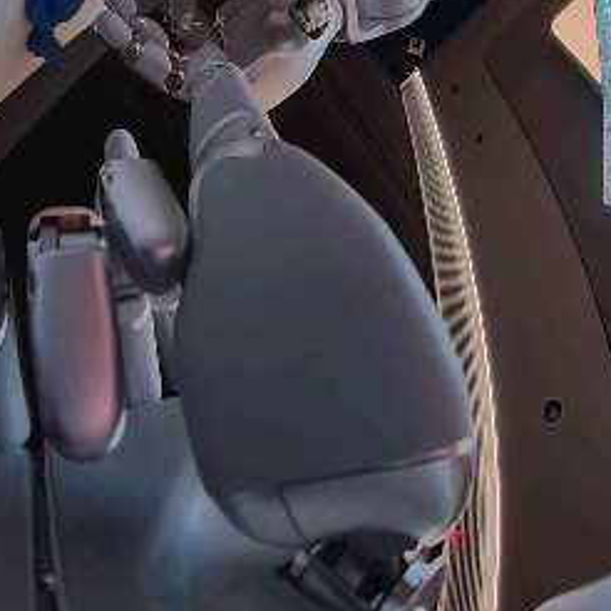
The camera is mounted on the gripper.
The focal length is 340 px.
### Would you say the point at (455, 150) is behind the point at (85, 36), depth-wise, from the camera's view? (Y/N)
Y

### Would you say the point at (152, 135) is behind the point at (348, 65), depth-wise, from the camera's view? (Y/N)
N

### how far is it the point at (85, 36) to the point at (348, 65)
That's roughly 6.7 ft.

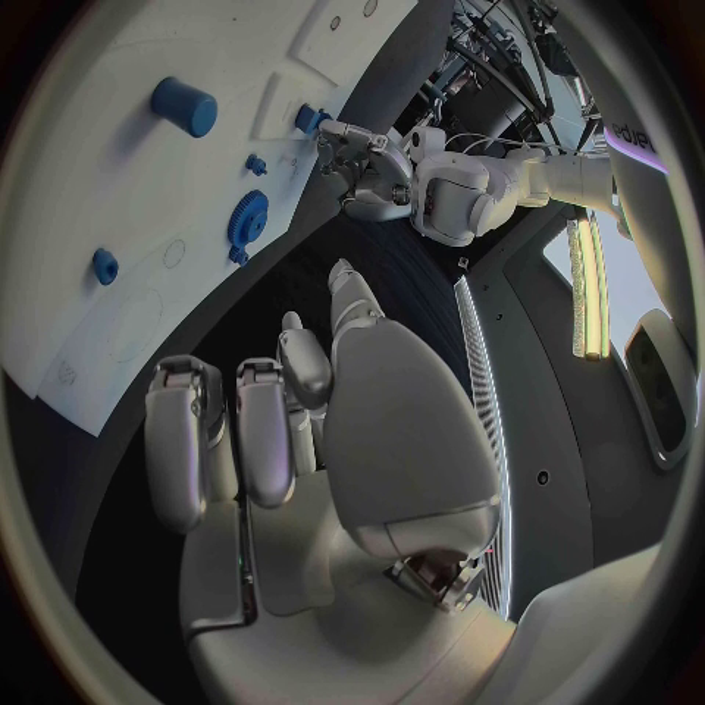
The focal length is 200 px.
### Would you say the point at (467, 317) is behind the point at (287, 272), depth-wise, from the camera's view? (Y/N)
Y

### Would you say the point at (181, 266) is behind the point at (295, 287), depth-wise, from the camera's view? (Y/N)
N

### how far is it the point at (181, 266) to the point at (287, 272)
That's roughly 2.3 ft.

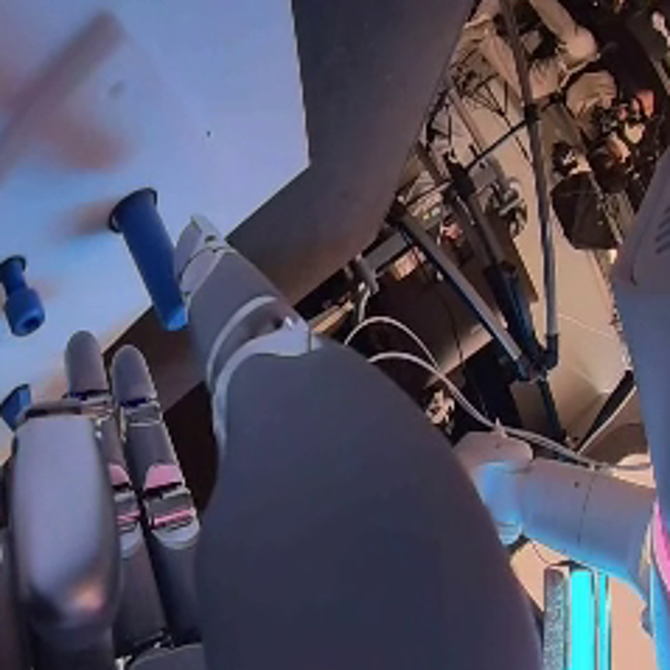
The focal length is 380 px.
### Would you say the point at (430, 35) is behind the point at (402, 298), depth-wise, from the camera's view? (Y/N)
N

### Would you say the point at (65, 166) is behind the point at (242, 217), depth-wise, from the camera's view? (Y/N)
N

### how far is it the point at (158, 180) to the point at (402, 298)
That's roughly 4.7 ft.

